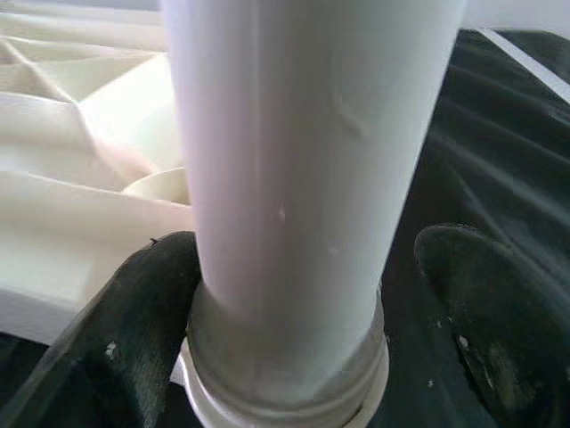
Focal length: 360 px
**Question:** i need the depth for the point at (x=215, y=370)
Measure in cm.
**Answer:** About 7.6 cm

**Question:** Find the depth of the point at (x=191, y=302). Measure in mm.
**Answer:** About 77 mm

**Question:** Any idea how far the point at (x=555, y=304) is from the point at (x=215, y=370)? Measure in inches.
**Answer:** About 2.6 in

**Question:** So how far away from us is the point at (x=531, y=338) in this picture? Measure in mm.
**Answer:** About 61 mm

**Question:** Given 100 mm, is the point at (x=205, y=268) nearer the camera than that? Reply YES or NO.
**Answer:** YES

